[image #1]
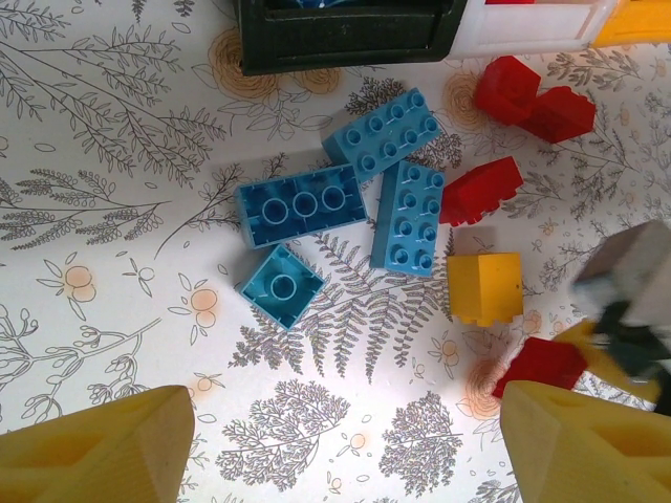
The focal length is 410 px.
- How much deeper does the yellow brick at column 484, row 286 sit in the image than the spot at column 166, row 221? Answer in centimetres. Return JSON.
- {"value_cm": 3.3}
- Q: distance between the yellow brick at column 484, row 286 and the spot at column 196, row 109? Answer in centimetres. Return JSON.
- {"value_cm": 18.7}
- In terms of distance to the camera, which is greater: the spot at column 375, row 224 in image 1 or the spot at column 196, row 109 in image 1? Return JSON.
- {"value": "spot at column 375, row 224 in image 1"}
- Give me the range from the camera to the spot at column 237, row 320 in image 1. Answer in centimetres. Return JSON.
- {"value_cm": 21.6}
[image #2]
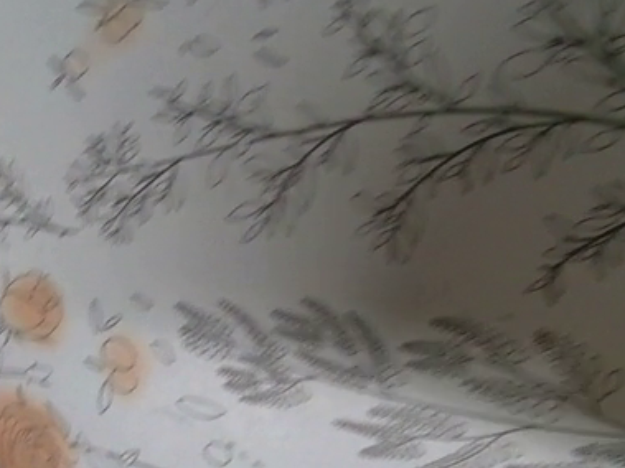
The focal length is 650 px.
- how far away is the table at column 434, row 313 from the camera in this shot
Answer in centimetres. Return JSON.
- {"value_cm": 12.1}
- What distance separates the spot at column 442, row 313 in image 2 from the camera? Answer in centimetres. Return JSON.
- {"value_cm": 12.1}
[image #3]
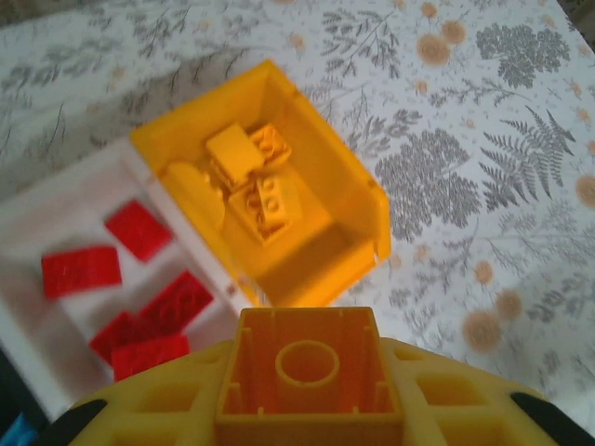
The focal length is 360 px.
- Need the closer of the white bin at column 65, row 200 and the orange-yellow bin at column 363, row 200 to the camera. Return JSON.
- {"value": "white bin"}
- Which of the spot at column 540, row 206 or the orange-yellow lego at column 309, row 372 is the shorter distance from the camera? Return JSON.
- {"value": "orange-yellow lego at column 309, row 372"}
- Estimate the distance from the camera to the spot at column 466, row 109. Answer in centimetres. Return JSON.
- {"value_cm": 39.5}
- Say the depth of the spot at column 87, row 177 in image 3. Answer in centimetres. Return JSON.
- {"value_cm": 22.8}
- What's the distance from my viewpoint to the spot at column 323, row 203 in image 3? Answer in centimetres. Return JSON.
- {"value_cm": 33.2}
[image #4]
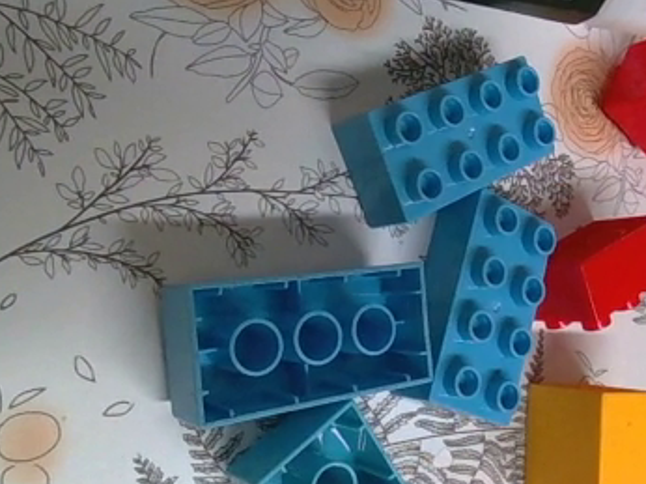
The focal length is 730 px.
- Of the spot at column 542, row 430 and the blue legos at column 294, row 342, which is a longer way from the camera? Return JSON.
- {"value": "spot at column 542, row 430"}
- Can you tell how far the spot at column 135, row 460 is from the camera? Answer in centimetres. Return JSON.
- {"value_cm": 17.5}
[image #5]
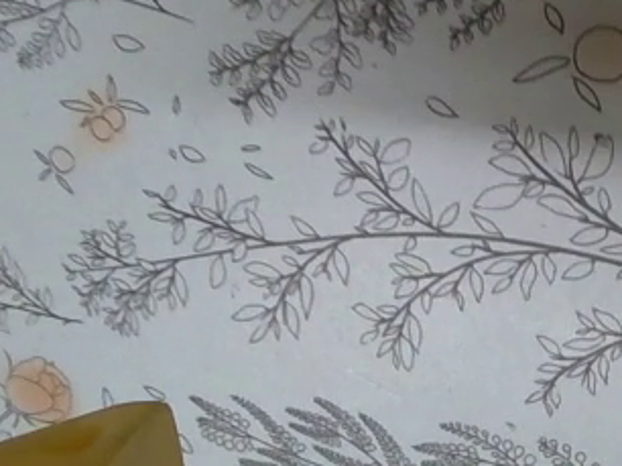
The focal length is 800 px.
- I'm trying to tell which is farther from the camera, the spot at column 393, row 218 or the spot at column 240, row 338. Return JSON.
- {"value": "spot at column 240, row 338"}
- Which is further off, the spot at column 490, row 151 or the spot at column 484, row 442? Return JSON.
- {"value": "spot at column 484, row 442"}
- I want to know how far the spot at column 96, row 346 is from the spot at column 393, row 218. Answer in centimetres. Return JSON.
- {"value_cm": 7.7}
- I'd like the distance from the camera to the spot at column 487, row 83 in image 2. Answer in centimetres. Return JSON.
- {"value_cm": 11.4}
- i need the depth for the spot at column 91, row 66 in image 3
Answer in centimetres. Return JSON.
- {"value_cm": 32.5}
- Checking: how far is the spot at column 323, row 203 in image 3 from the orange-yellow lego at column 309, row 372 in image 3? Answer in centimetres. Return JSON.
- {"value_cm": 25.0}
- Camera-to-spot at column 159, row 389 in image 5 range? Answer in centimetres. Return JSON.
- {"value_cm": 17.9}
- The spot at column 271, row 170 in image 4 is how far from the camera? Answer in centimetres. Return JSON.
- {"value_cm": 19.7}
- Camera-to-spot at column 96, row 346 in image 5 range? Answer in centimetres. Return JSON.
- {"value_cm": 18.2}
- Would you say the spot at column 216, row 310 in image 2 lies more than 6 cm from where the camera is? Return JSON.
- {"value": true}
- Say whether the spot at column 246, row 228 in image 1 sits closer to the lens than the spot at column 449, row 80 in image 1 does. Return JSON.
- {"value": true}
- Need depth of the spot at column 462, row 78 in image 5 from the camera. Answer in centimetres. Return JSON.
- {"value_cm": 12.6}
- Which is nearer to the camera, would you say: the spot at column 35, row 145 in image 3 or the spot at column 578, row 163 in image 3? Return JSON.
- {"value": "spot at column 35, row 145 in image 3"}
